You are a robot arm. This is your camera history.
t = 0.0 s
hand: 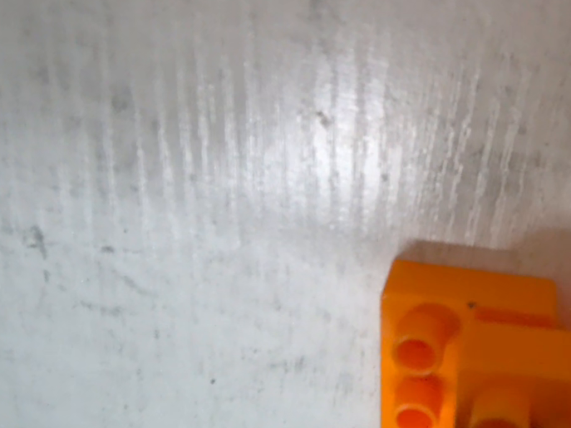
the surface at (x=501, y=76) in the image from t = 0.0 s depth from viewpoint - 0.086 metres.
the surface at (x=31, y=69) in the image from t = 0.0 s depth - 0.117 metres.
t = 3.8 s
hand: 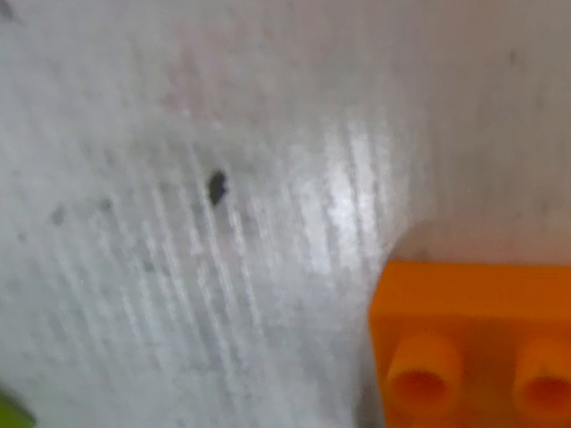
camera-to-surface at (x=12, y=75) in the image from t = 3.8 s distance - 0.089 metres.
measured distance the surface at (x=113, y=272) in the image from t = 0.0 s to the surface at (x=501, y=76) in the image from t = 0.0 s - 0.088 metres.
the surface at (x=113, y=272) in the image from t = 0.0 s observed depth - 0.135 metres.
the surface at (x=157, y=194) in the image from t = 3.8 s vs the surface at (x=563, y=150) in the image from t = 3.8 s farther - The surface at (x=157, y=194) in the image from t = 3.8 s.
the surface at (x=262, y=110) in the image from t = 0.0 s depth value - 0.105 metres.
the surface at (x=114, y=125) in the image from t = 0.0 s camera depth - 0.117 metres.
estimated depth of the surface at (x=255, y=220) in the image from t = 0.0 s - 0.117 metres.
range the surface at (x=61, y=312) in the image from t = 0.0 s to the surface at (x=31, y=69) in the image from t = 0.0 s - 0.051 metres.
